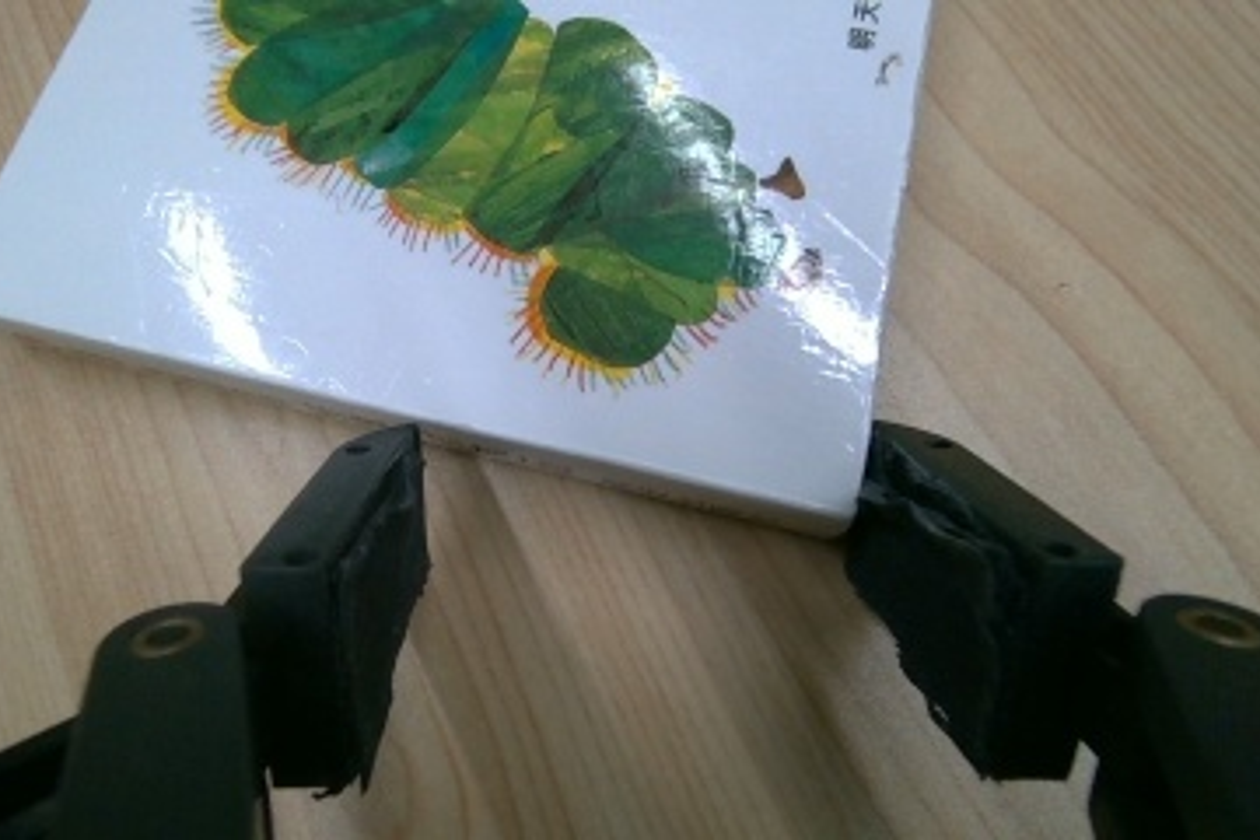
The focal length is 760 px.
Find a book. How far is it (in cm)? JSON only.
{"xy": [498, 218], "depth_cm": 9.3}
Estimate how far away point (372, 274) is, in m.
0.091
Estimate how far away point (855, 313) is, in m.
0.087
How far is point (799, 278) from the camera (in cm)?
8.8
